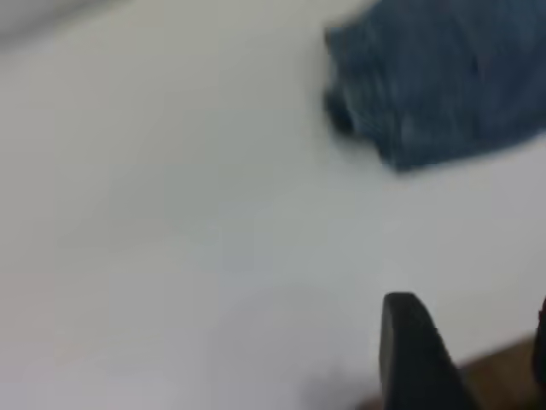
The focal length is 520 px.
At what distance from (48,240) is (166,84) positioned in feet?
0.582

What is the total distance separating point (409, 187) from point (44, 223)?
1.087 feet

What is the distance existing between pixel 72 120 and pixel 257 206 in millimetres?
176

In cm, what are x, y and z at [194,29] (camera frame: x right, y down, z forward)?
(-7.1, -15.1, 44.1)

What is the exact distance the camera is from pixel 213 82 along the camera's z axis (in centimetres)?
45.2

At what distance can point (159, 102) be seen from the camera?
0.453 meters

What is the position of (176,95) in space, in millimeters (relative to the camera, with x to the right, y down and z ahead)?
(-88, -99, 453)

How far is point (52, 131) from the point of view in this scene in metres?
0.454

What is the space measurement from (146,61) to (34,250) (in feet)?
0.648

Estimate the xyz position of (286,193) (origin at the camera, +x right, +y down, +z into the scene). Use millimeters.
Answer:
(7, -15, 477)

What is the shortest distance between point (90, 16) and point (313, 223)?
0.849 ft

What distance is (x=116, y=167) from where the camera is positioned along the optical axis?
0.464 meters

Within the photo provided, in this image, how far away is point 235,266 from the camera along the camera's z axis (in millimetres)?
488

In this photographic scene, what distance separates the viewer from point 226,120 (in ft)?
1.511

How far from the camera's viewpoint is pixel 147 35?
0.439m

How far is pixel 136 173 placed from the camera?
0.466 m

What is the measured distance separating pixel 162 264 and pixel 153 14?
21.8 cm

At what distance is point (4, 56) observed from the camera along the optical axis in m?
0.438
